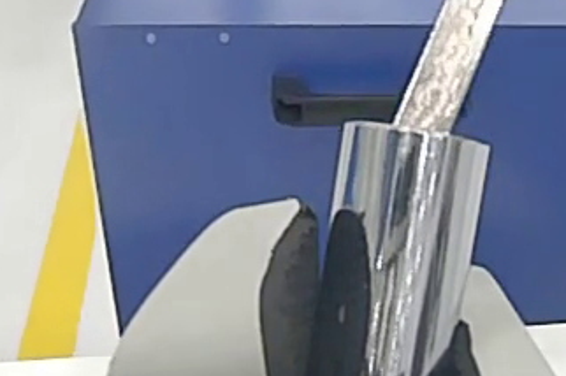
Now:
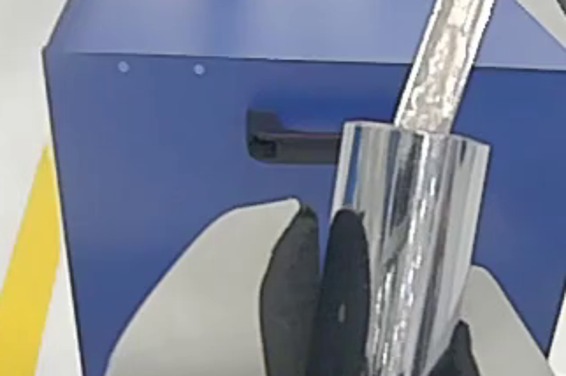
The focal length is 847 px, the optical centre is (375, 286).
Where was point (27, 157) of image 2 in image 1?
[57, 149]
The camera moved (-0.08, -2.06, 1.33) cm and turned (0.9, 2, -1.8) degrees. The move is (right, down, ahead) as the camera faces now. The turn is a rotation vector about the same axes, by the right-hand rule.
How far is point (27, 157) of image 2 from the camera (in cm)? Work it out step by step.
Same point in image 1: (57, 149)
Lens distortion: small
Corrected for the turn = (57, 149) rotated by (-0.9, -2, 1.8) degrees = (28, 150)
Disparity in y = 150 - 157 = -7 px, too small to triangulate
Depth ≈ 210.4 cm
